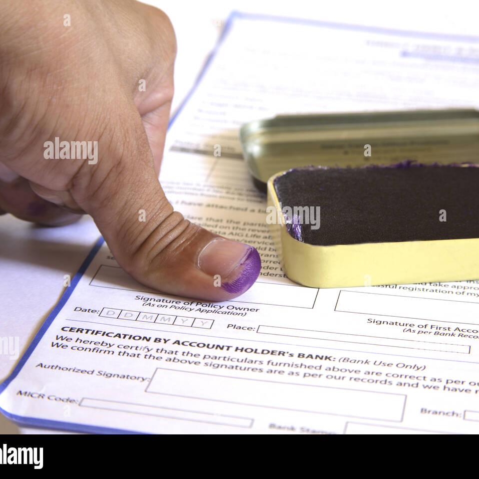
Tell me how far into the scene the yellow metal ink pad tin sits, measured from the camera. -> 295 millimetres from the camera.
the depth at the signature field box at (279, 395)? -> Roughly 244 millimetres.
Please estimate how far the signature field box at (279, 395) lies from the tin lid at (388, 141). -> 141 millimetres
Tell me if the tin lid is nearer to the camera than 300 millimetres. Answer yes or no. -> No
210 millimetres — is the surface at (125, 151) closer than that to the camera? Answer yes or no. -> No
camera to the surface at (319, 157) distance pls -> 348 millimetres, roughly.
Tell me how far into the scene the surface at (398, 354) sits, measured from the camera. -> I'd estimate 257 millimetres.
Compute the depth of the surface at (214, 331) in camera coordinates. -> About 262 millimetres from the camera.
